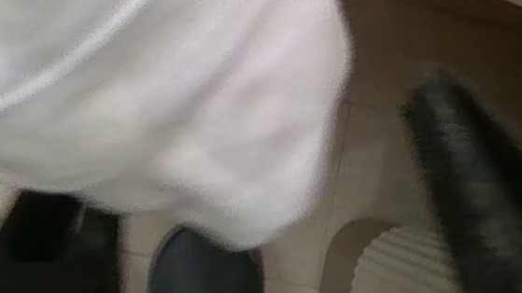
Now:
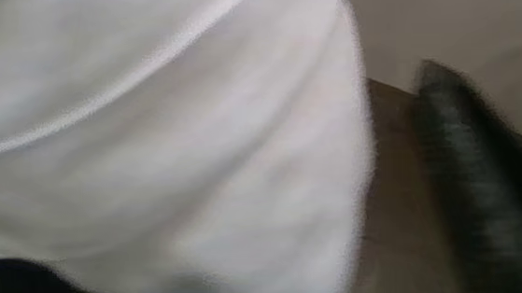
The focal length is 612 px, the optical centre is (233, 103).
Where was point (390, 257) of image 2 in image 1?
[399, 125]
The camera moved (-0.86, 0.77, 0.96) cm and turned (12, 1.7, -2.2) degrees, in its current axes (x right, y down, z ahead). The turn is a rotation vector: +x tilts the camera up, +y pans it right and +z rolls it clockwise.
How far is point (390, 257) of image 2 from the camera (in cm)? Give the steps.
Same point in image 1: (399, 125)
Lens distortion: small
Without the rotation = (399, 125) rotated by (-12, -1.7, 2.2) degrees = (381, 262)
Shift in x = 381 - 390 = -9 px, too small to triangulate
Depth ~ 70.2 cm
